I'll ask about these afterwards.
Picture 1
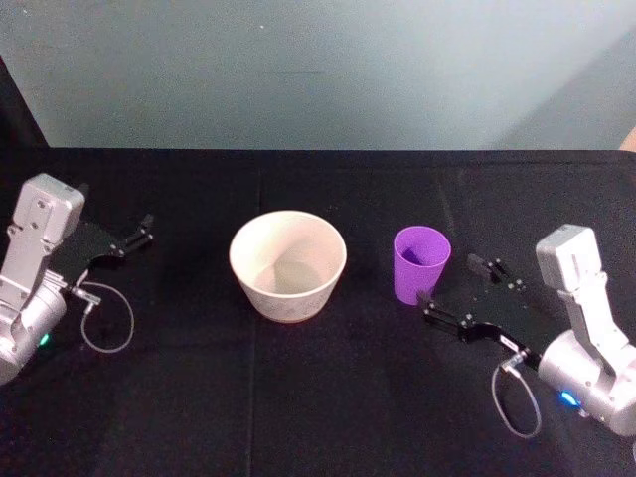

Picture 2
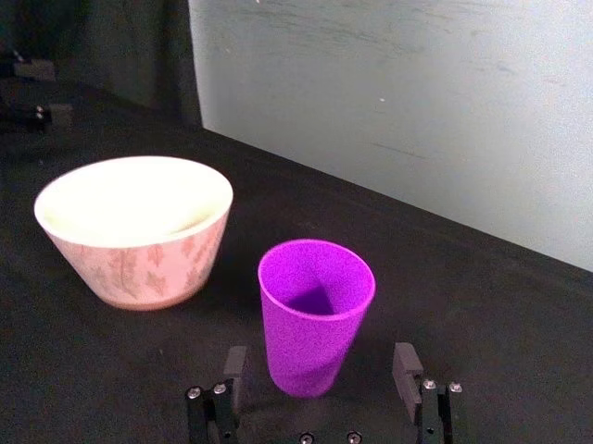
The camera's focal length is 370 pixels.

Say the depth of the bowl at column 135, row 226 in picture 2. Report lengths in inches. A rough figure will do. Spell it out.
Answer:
Thirteen inches.
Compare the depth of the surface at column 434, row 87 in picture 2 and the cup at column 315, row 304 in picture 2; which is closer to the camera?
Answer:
The cup at column 315, row 304 in picture 2.
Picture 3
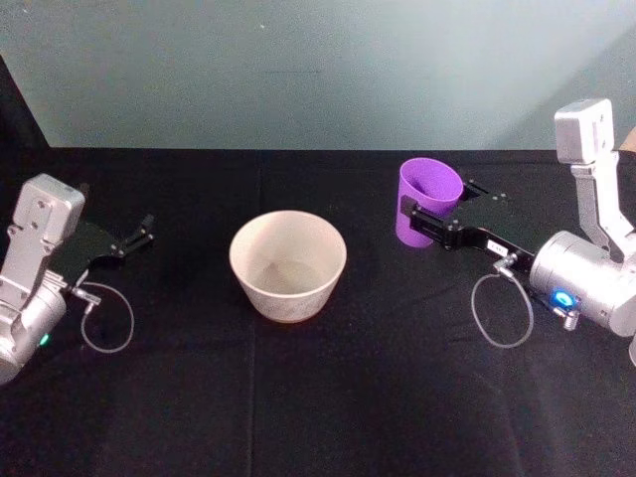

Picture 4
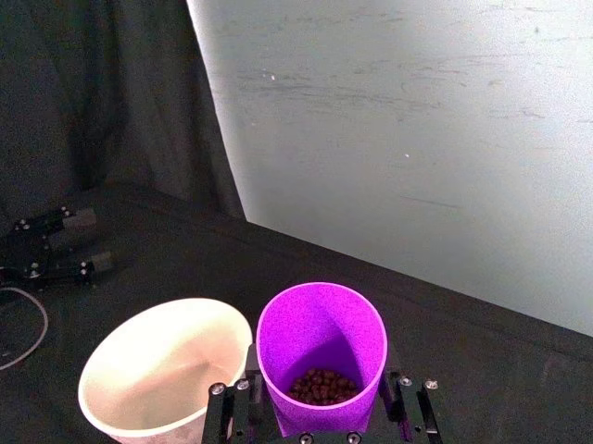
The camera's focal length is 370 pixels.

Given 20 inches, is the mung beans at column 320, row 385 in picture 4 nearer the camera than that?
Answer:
Yes.
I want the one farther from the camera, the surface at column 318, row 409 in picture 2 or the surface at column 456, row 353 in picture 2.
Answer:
The surface at column 456, row 353 in picture 2.
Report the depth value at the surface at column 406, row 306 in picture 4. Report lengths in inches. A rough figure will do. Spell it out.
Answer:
Sixteen inches.
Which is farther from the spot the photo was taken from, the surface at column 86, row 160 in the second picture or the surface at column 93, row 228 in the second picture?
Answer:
The surface at column 86, row 160 in the second picture.
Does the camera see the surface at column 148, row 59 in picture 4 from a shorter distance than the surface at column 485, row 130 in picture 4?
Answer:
No.
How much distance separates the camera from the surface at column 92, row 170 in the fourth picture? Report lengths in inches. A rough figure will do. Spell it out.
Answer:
Thirty-four inches.
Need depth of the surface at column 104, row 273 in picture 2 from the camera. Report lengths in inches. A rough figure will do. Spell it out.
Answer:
Nine inches.
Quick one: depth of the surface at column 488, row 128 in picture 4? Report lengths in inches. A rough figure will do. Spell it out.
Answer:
Twenty-four inches.
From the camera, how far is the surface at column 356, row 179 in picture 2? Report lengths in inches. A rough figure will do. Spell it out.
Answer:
Thirty-two inches.
